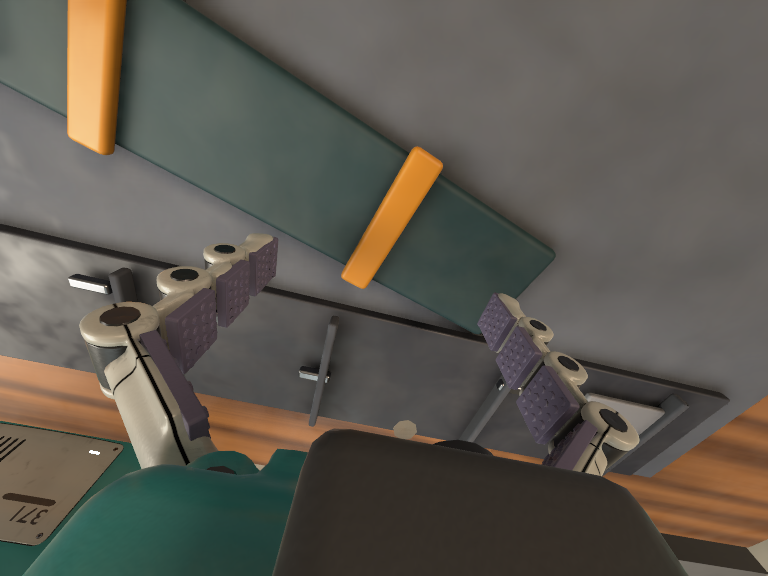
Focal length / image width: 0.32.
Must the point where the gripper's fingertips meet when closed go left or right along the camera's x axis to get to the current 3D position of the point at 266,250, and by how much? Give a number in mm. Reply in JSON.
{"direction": "left", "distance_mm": 55}

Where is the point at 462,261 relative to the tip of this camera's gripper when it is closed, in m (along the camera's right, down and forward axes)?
(0.047, -0.014, 0.018)

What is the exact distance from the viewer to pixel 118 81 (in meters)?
0.127

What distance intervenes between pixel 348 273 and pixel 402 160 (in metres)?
0.069

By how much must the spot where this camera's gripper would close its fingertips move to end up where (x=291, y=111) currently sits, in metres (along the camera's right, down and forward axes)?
(-0.045, -0.082, -0.018)

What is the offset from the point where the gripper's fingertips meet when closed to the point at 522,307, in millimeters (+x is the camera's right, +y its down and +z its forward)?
(97, 16, 44)

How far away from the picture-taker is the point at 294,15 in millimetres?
123

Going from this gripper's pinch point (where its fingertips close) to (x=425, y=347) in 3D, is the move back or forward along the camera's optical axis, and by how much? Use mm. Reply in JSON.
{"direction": "forward", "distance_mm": 53}

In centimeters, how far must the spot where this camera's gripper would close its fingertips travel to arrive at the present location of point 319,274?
5.8

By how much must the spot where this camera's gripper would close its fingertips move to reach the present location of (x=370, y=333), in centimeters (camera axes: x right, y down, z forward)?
(-1.0, 3.5, 4.9)

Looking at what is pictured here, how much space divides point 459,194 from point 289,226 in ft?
0.321

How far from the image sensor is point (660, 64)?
0.417ft

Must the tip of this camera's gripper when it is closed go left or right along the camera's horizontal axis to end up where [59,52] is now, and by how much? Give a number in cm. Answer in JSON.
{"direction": "left", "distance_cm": 14.7}

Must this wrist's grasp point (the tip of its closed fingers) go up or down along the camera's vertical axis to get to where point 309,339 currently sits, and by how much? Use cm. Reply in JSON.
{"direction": "down", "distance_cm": 4.1}

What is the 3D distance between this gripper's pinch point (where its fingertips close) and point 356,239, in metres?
0.034

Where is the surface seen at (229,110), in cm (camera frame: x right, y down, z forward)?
(-7.5, -8.6, 13.3)

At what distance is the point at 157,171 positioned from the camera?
0.514ft

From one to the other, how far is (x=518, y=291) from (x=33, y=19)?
27.2 centimetres

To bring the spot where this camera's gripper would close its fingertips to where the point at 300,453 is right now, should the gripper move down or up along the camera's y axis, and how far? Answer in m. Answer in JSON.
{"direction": "down", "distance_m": 0.030}

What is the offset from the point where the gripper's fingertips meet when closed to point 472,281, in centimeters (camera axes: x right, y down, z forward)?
(5.6, -0.2, 2.4)
